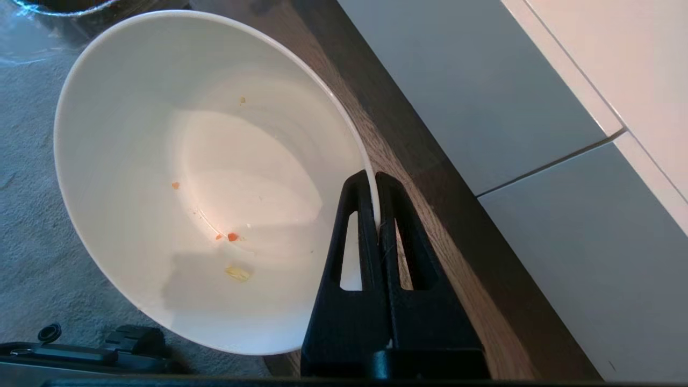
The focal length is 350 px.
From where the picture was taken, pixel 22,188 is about 0.694 metres away.
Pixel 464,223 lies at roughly 0.716 metres from the camera.
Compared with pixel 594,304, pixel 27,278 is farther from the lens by 0.188 metres.
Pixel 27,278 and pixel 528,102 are 0.892 metres apart.
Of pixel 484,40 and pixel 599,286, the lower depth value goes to pixel 484,40.
